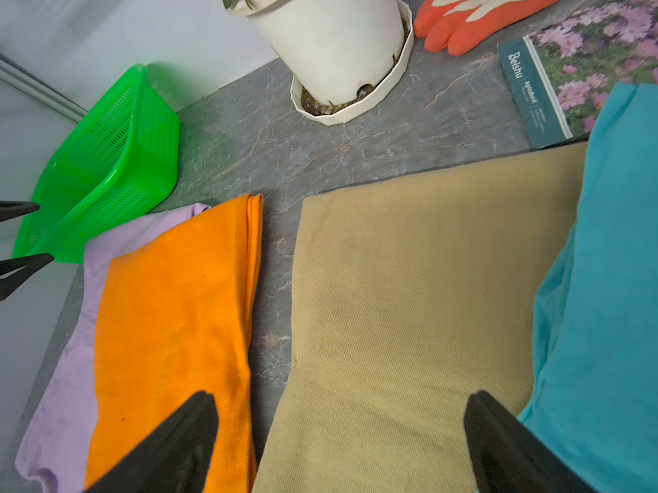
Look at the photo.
Q: The tan pants @ (415,261): more than 0.11 meters from the lens or not?
A: Yes.
Q: Quick check: how far is the orange pants @ (174,306) from the tan pants @ (415,261)? (in metres) Roughly is fine.
A: 0.28 meters.
Q: Can you tell how far point (14,335) is from the camera? (in metres) Roughly is fine.
A: 0.57 meters.
Q: Camera-to-orange pants @ (174,306) range? (in metres) Roughly is fine.
A: 0.34 meters.
Q: What depth would a depth sensor at the camera report for point (321,414)? (in metres) Roughly is fine.
A: 0.22 meters.
Q: Estimate, in the real 3D scene, the distance from point (437,62) to point (57,238). (in metres) Roughly is fine.
A: 0.61 meters.
Q: What's the 3D distance point (14,335) to point (595,343)? (in metres) Roughly is fine.
A: 0.85 meters.
